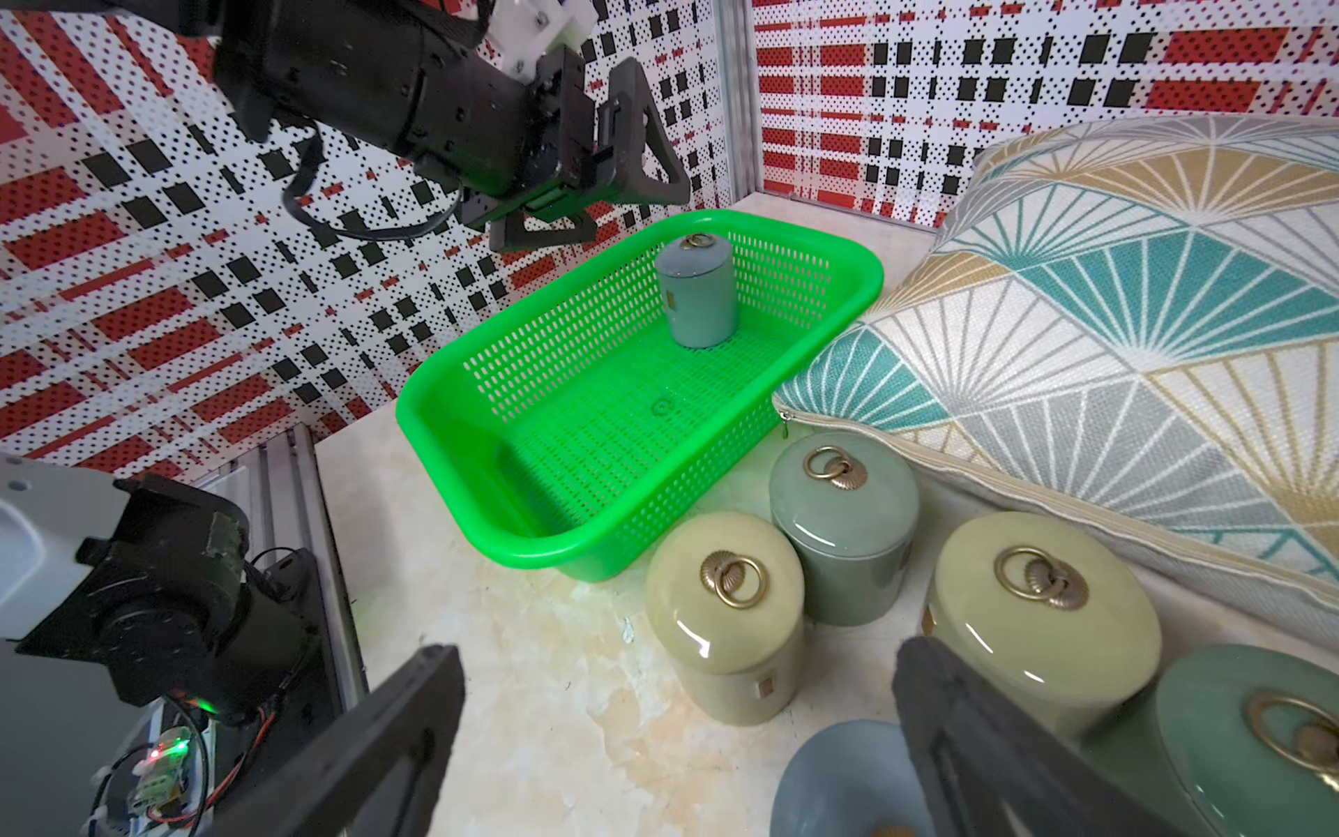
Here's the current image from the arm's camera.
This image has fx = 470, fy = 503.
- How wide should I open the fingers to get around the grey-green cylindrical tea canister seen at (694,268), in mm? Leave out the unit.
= 75
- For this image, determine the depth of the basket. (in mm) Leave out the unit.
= 459
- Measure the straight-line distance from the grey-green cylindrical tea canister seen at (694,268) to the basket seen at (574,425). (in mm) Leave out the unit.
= 184
